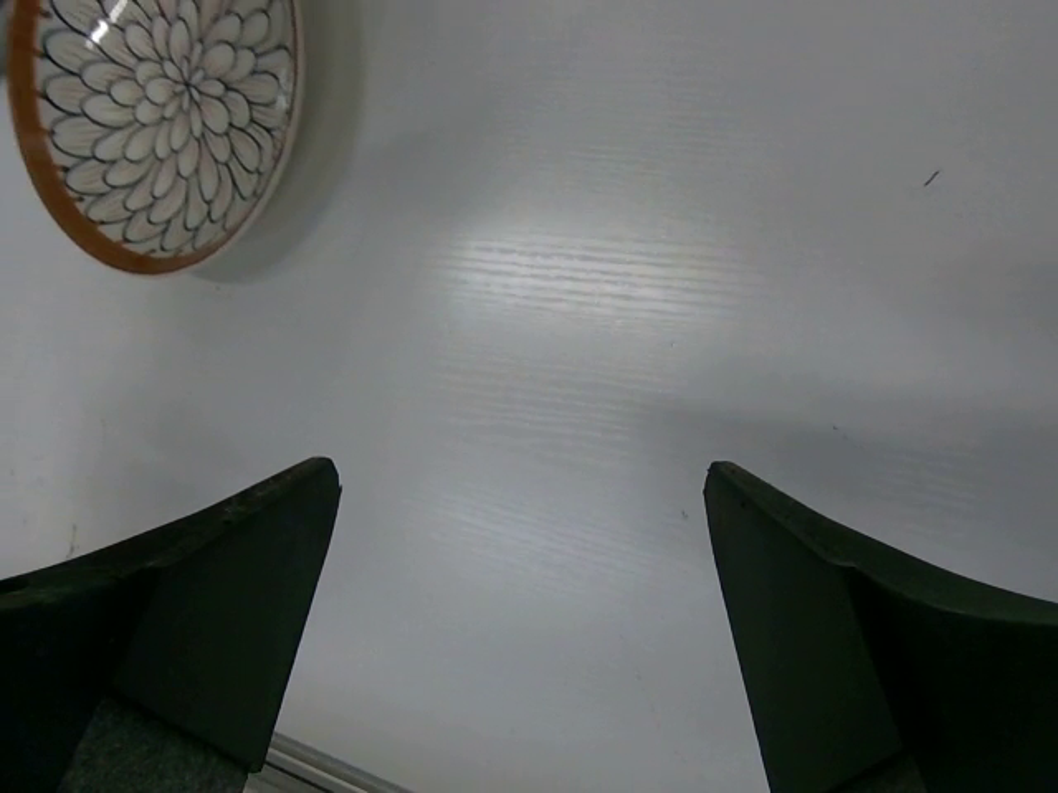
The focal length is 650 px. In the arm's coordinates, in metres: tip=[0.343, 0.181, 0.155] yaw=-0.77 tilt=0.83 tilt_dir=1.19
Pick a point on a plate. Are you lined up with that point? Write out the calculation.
Plate: pixel (156, 108)
Spot straight below the gripper: (657, 401)
Error right in the image: about -0.281 m
Error up in the image: about 0.151 m
Image right, in the arm's axes = (cos(yaw), sin(yaw)) = (cos(-0.77), sin(-0.77)) = (0.718, -0.696)
Image up, in the arm's axes = (-sin(yaw), cos(yaw)) = (0.696, 0.718)
Move = error right * image right + error up * image up = -0.281 * (0.718, -0.696) + 0.151 * (0.696, 0.718) = (-0.097, 0.304) m
New position = tip + move = (0.343, 0.181) + (-0.097, 0.304) = (0.246, 0.485) m
Length of the move = sqrt((-0.097)^2 + 0.304^2) = 0.319 m
Lined up (within 0.02 m)? 0.319 >= 0.02, so no
